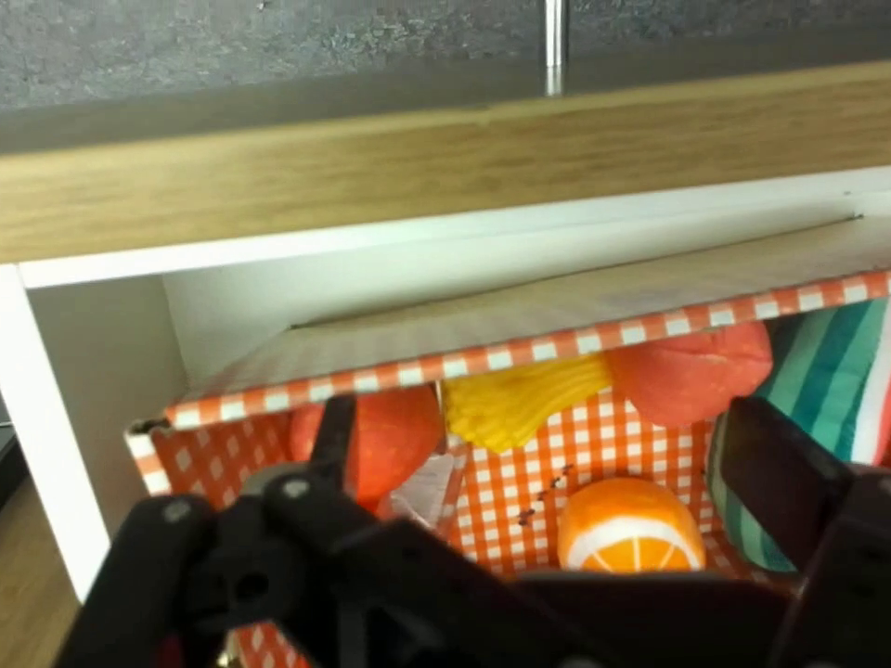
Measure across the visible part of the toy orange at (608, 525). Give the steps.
Physical size ≈ 5.3 cm
Opposite edges: (558, 525), (696, 525)
Apparent size = 696 - 558 = 138 px
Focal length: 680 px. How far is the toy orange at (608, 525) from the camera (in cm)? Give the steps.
Depth = focal length × physical size / apparent size = 680 × 5.3 / 138 = 26.1 cm
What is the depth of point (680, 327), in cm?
15.9
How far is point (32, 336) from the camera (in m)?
0.162
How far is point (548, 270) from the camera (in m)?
0.266
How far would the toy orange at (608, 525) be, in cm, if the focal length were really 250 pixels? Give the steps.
Depth = focal length × physical size / apparent size = 250 × 5.3 / 138 = 9.6 cm
